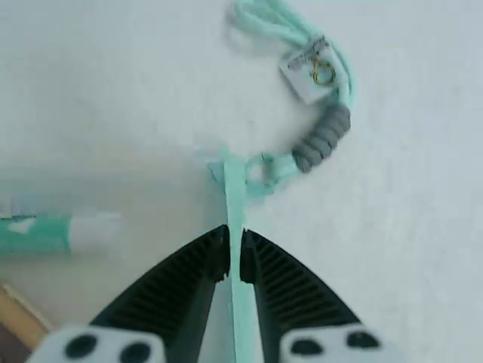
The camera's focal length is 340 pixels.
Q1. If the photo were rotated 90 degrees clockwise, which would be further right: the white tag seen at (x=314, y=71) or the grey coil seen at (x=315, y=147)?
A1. the white tag

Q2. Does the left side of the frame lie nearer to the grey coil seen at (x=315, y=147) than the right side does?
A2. no

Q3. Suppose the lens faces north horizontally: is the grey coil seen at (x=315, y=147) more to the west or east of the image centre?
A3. east

